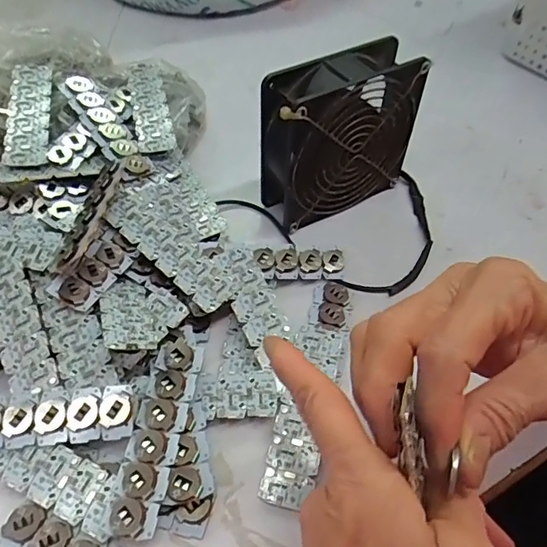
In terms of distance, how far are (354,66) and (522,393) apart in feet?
0.783

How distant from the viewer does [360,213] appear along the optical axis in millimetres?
421

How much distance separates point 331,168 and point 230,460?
21.6 centimetres

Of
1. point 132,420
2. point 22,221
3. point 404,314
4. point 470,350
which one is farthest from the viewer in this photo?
point 22,221

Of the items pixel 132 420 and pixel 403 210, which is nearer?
pixel 132 420

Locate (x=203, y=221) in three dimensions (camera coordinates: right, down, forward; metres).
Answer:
(-0.052, -0.039, 0.373)

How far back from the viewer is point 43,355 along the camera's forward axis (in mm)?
296

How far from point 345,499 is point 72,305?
0.707 feet

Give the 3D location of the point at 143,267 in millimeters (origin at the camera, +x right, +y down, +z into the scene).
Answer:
(-90, -4, 344)

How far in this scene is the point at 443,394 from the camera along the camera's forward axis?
17.7 centimetres

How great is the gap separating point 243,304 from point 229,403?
0.218 feet

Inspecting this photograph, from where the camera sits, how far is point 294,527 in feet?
0.873

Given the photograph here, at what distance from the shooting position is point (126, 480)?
26.3 centimetres

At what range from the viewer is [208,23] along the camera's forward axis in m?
0.652

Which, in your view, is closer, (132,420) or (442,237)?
(132,420)

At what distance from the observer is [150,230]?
347 millimetres

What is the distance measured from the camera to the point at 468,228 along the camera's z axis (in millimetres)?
414

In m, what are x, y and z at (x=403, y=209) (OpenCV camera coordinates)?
(0.110, -0.054, 0.420)

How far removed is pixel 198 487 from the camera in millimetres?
264

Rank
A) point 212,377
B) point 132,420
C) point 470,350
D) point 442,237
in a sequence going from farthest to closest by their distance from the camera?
1. point 442,237
2. point 212,377
3. point 132,420
4. point 470,350

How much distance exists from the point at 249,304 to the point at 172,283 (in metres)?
0.054
